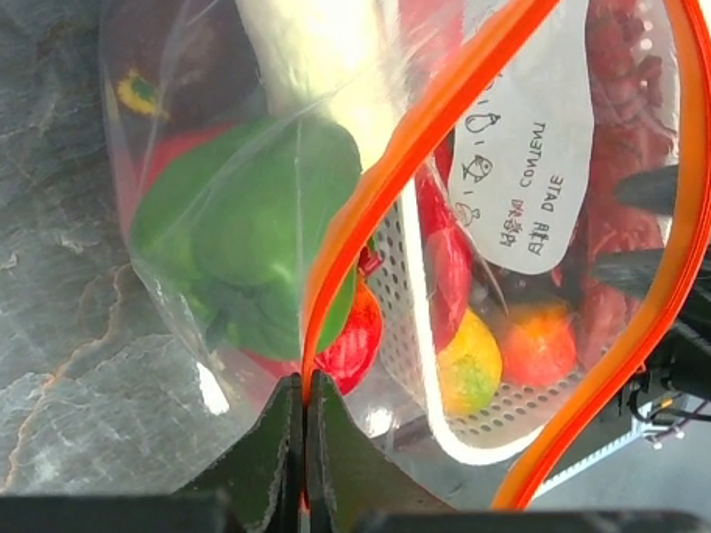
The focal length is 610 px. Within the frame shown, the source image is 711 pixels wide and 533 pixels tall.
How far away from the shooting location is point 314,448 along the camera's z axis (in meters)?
0.10

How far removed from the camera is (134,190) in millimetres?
314

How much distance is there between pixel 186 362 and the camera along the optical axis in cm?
35.3

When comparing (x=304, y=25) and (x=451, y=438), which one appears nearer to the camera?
(x=304, y=25)

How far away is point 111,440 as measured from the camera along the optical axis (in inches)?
13.22

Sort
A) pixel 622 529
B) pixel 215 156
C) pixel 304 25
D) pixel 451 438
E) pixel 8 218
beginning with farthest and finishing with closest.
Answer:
pixel 451 438 → pixel 8 218 → pixel 215 156 → pixel 304 25 → pixel 622 529

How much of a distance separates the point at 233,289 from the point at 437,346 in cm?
15.4

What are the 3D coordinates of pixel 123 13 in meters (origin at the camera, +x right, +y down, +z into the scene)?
(-0.112, -0.123, 0.297)

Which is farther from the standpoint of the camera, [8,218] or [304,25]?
[8,218]

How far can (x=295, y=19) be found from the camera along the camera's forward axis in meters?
0.23

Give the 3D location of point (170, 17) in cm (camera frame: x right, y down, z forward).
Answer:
(-9.3, -12.5, 31.0)

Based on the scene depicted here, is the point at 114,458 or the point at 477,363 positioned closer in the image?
the point at 114,458

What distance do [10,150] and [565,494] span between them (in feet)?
1.96

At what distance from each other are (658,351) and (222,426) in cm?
49.6

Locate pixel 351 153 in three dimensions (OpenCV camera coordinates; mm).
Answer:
(-2, -42, 235)

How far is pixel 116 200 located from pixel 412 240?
0.506ft

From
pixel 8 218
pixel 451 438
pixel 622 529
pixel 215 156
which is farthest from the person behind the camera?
pixel 451 438

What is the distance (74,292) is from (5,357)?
0.154 feet

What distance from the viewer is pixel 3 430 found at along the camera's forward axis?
0.30m

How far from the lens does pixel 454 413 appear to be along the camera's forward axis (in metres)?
0.41

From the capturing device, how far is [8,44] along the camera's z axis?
270mm

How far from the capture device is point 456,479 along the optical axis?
0.52 meters
